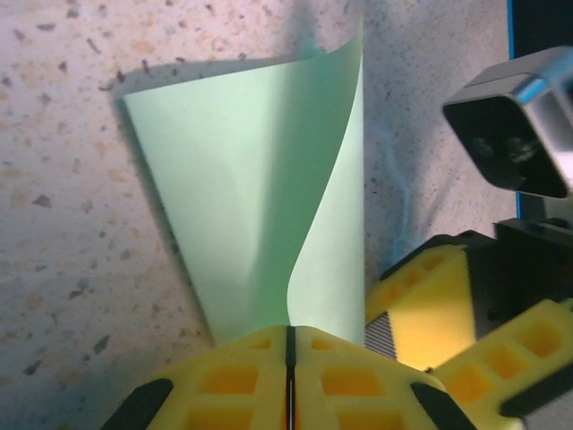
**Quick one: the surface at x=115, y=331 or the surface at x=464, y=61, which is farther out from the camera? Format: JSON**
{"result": "surface at x=464, y=61"}

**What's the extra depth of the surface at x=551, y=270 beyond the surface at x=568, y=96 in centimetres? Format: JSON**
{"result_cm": 3.3}

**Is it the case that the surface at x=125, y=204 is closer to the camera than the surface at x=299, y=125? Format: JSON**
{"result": true}

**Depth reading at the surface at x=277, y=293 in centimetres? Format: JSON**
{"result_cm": 9.7}

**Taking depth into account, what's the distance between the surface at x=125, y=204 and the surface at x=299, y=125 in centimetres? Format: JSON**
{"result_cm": 5.1}

